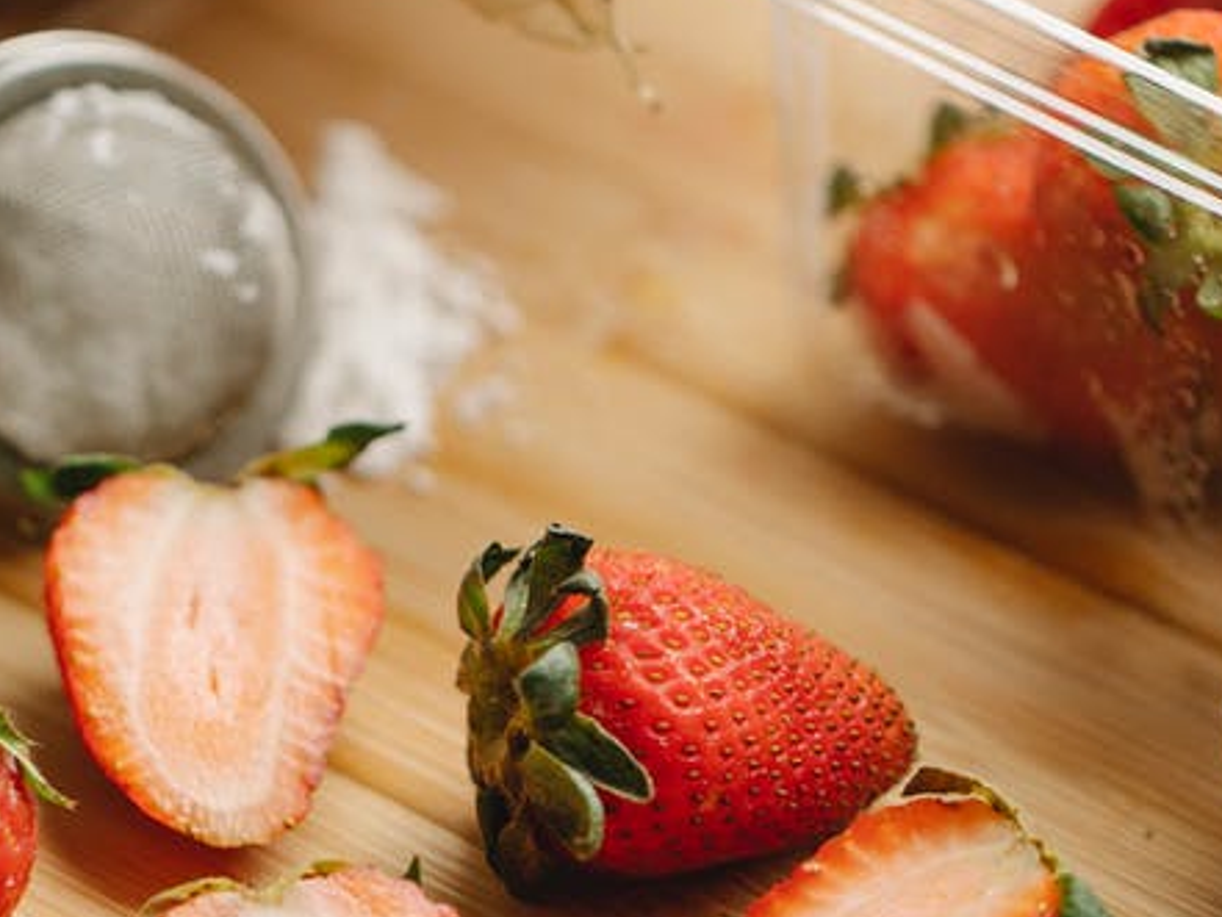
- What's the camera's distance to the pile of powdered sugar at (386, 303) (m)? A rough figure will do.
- about 0.54 metres
